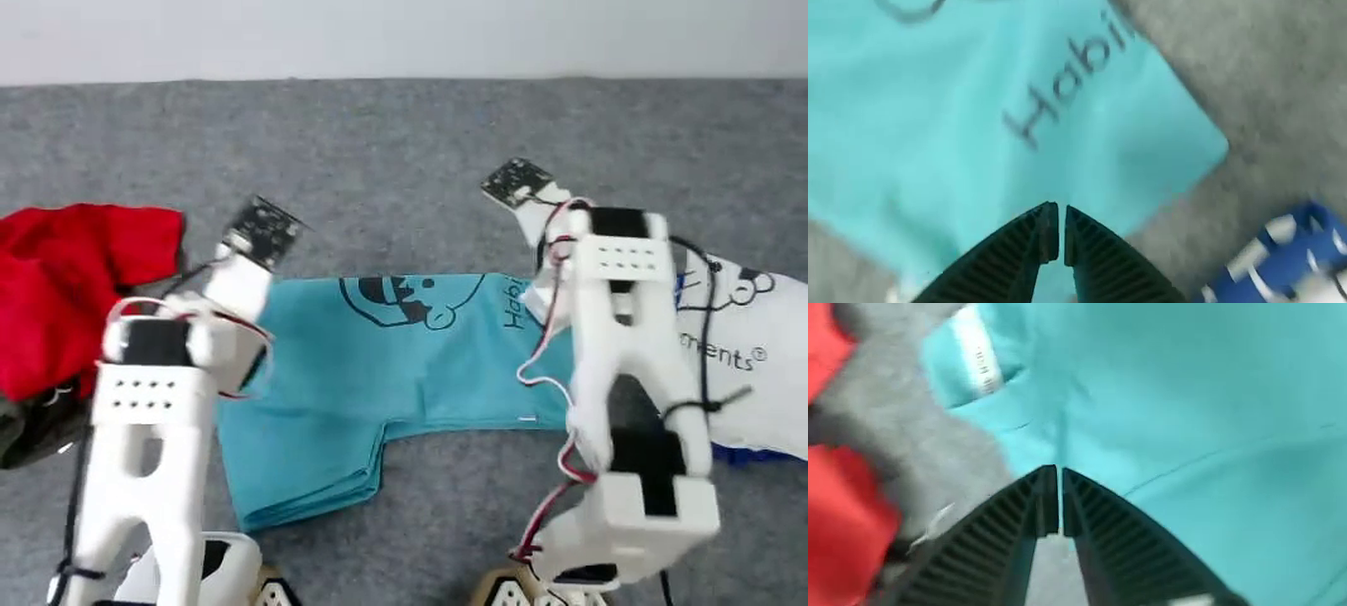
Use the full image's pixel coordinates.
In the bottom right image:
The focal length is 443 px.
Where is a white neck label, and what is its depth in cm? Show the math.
Position in the image: (976, 357)
Endpoints: (962, 353), (991, 343)
Size in the image = sqrt((991 - 962)^2 + (353 - 343)^2) = 31 px
Real size: about 1.4 cm
Distance = focal length * real size / size in the image = 443 * 1.4 / 31 = 20.0 cm
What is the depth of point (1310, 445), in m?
0.192
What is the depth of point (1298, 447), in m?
0.193
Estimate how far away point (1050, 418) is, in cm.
20.7
